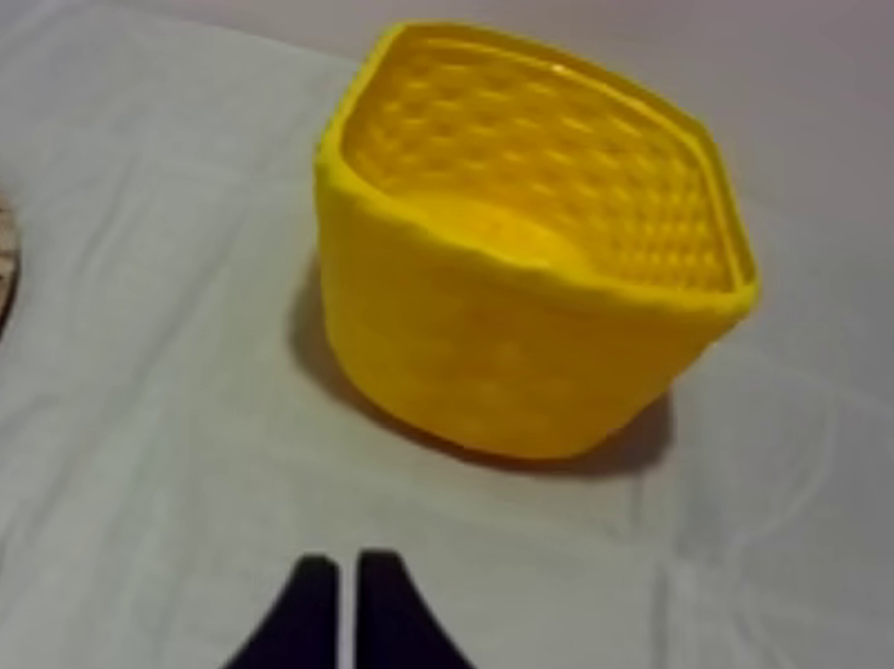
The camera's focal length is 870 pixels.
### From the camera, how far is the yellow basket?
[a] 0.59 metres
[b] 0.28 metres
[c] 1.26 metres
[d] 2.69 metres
b

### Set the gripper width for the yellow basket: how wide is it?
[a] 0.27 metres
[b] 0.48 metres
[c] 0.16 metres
c

